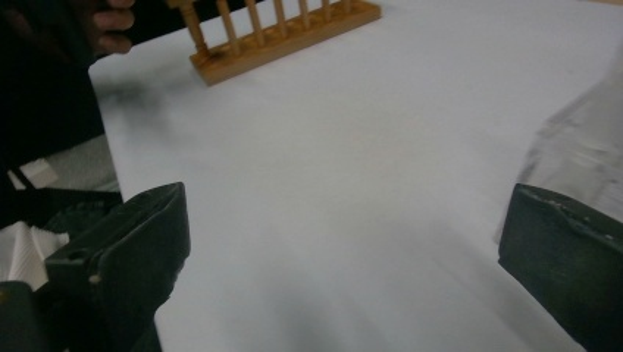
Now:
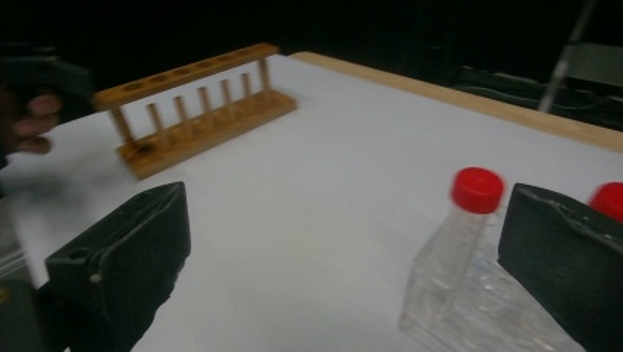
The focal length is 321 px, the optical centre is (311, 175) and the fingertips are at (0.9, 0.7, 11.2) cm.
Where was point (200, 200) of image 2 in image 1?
[269, 108]
